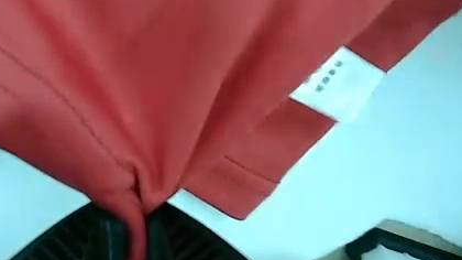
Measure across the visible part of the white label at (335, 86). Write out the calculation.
Physical size ≈ 2.3 cm
Endpoints: (318, 111), (357, 56)
Apparent size = √((357 - 318)² + (111 - 56)²) = 67 px
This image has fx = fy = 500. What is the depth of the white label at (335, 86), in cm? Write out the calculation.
Distance from the camera = focal length × physical size / apparent size = 500 × 2.3 / 67 = 17.2 cm
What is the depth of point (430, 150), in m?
0.200
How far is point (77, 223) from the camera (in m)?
0.118
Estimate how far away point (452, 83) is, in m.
0.185
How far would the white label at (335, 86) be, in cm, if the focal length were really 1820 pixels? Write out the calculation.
Distance from the camera = focal length × physical size / apparent size = 1820 × 2.3 / 67 = 62.5 cm
